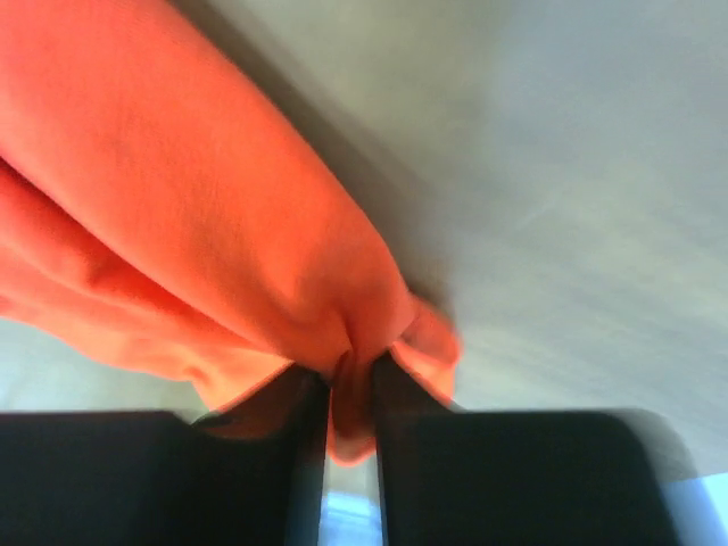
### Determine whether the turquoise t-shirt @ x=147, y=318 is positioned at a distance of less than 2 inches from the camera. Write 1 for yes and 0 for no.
no turquoise t-shirt visible

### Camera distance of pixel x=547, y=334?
6.1 inches

